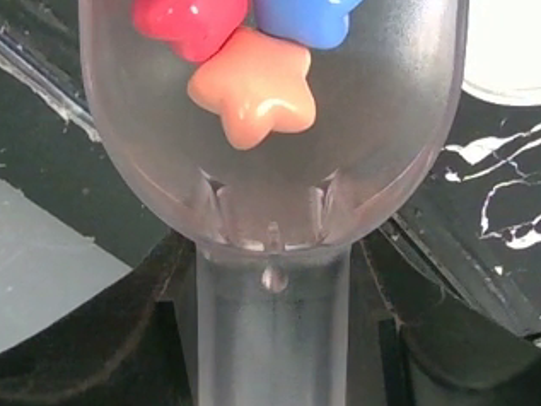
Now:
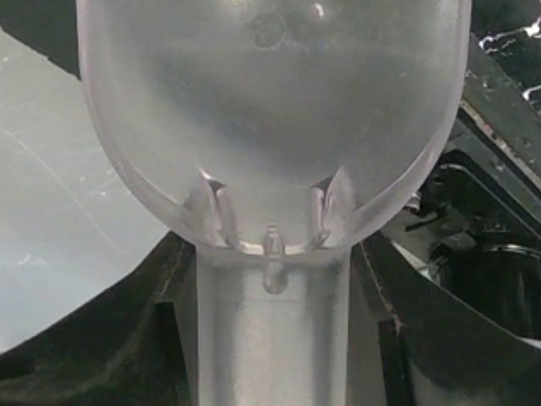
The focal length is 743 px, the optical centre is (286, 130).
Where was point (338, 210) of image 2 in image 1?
moved
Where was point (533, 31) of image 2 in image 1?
hidden
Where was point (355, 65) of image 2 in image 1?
moved
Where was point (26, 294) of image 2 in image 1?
out of view
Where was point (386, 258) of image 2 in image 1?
on the gripper
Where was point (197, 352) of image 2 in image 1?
on the gripper
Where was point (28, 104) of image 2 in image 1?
out of view
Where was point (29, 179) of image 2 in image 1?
out of view
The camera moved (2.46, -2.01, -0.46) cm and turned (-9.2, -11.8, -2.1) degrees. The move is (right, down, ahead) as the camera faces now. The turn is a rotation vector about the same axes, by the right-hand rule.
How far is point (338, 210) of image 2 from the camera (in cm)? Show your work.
In image 1: it moved, so can't triangulate
Depth ≈ 11.0 cm
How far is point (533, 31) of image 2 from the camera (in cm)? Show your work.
In image 1: hidden, so can't triangulate
Depth ≈ 27.9 cm
